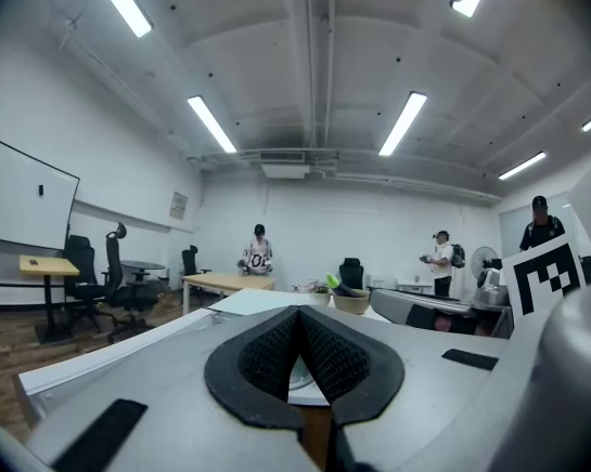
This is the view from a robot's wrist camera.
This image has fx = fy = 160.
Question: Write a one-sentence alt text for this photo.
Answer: Wide-angle view past a dark two-fingered gripper into a bright room with three people, tables and office chairs.

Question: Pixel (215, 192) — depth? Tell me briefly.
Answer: Looking through the camera, pixel (215, 192) is about 387 centimeters away.

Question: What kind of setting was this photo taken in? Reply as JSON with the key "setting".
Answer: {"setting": "indoor room with white walls"}

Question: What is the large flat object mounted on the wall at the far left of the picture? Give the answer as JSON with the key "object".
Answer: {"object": "whiteboard"}

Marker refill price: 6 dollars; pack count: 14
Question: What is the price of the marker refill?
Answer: 6 dollars

